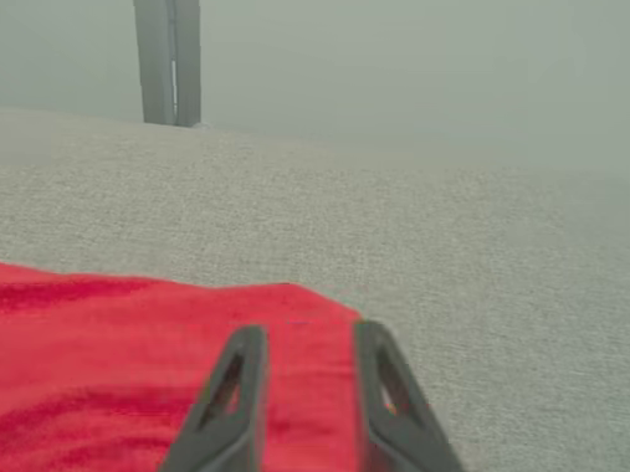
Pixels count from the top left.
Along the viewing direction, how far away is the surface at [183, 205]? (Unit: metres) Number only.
0.338
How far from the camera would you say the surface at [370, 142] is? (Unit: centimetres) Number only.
76.2
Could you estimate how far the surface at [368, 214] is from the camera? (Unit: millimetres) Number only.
356
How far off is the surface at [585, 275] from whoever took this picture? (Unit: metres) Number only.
0.334
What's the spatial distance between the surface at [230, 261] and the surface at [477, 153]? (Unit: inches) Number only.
20.9
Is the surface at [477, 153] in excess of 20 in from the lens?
Yes.
